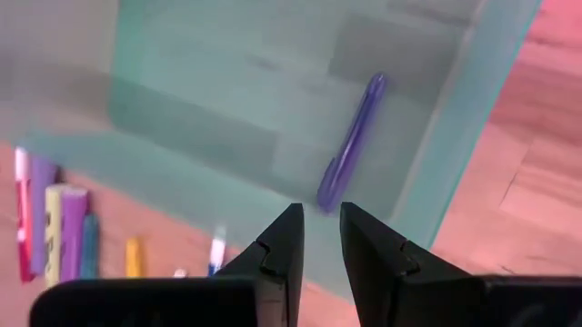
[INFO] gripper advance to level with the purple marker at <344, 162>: 8 cm
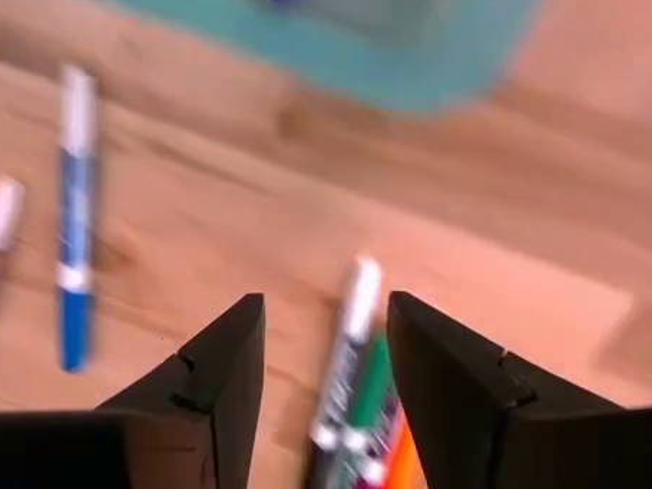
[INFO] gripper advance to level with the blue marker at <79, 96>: 7 cm
